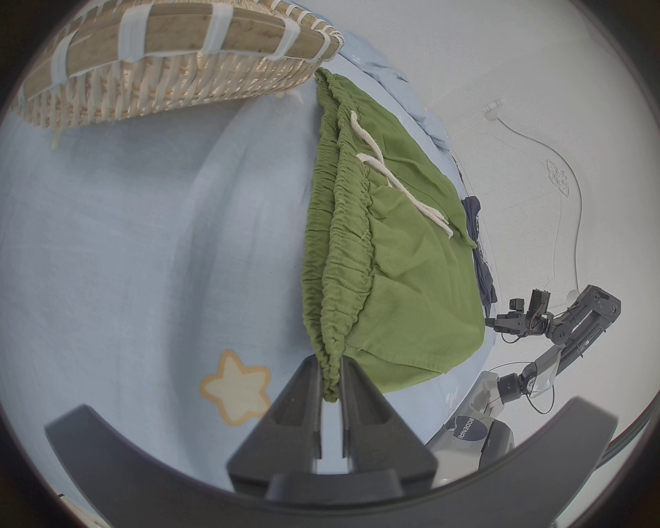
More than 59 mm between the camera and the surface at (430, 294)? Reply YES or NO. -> YES
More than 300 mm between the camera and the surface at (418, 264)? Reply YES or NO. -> NO
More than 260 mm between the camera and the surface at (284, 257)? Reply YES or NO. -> NO
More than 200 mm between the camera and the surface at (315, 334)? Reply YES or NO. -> NO
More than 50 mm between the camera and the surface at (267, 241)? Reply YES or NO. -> YES
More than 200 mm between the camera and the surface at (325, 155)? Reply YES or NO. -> NO
